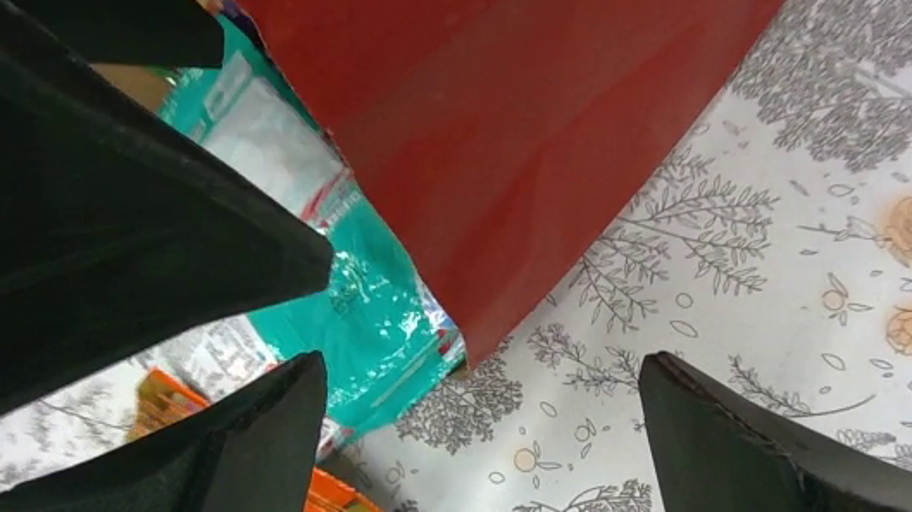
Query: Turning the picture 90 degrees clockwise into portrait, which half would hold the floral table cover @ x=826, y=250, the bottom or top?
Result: bottom
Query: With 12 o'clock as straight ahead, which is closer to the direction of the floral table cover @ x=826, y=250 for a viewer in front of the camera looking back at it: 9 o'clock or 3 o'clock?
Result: 9 o'clock
